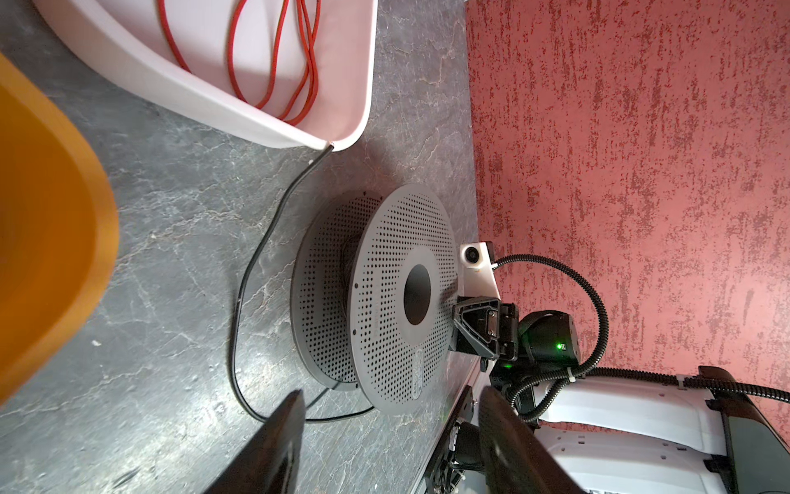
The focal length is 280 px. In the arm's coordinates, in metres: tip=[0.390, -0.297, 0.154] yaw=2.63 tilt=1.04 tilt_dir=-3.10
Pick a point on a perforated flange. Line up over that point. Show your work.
Perforated flange: pixel (404, 268)
Where the gripper would land: (200, 334)
Gap right in the picture ≈ 0.134 m
Gap up in the picture ≈ 0.034 m
Picture right, in the arm's axes = (cos(yaw), sin(yaw)) = (cos(2.63), sin(2.63)) = (-0.872, 0.490)
Picture up, in the arm's axes = (-sin(yaw), cos(yaw)) = (-0.490, -0.872)
Move = gap right × picture right + gap up × picture up = 0.134 × (-0.872, 0.490) + 0.034 × (-0.490, -0.872) = (-0.134, 0.036) m
Goal = tip + move = (0.390, -0.297) + (-0.134, 0.036) = (0.256, -0.261) m
Distance to move = √((-0.134)² + 0.036²) = 0.139 m
Lined up before moving (within 0.02 m)? 0.139 ≥ 0.02, so no
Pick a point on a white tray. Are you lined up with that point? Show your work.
White tray: pixel (111, 31)
Where the gripper would land: (200, 334)
Gap right in the picture ≈ -0.054 m
Gap up in the picture ≈ 0.119 m
Picture right, in the arm's axes = (cos(yaw), sin(yaw)) = (cos(2.63), sin(2.63)) = (-0.872, 0.490)
Picture up, in the arm's axes = (-sin(yaw), cos(yaw)) = (-0.490, -0.872)
Move = gap right × picture right + gap up × picture up = -0.054 × (-0.872, 0.490) + 0.119 × (-0.490, -0.872) = (-0.011, -0.130) m
Goal = tip + move = (0.390, -0.297) + (-0.011, -0.130) = (0.379, -0.427) m
Distance to move = √((-0.011)² + (-0.130)²) = 0.130 m
Lined up (within 0.02 m)? 0.130 ≥ 0.02, so no
